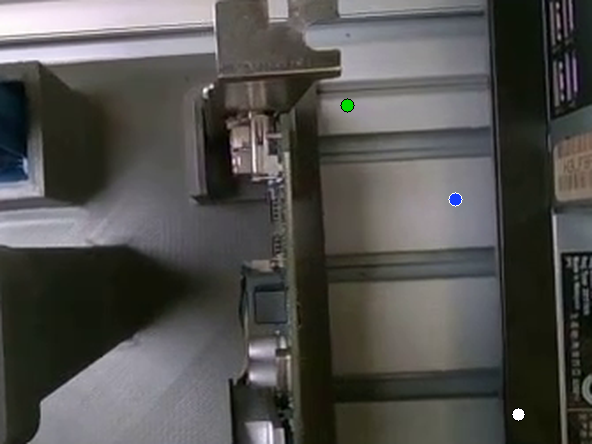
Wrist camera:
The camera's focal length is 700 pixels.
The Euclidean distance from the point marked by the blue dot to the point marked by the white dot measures 70 millimetres.
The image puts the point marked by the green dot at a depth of 236 millimetres.
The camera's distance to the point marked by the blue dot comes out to 237 millimetres.
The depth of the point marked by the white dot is 218 millimetres.
